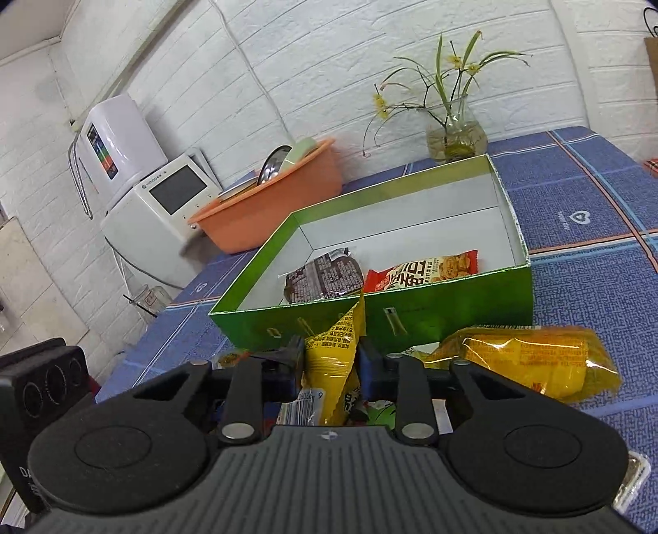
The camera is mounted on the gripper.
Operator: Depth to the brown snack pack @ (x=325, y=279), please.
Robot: roughly 311 mm
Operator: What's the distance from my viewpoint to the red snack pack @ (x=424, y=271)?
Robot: roughly 255 mm
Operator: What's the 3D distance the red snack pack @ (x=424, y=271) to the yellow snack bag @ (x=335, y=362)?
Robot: roughly 160 mm
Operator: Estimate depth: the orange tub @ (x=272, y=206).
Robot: roughly 508 mm
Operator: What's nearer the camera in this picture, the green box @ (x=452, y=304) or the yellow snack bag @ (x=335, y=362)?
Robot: the yellow snack bag
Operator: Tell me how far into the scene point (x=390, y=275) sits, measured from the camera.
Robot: roughly 277 mm
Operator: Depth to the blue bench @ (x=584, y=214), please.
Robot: roughly 240 mm
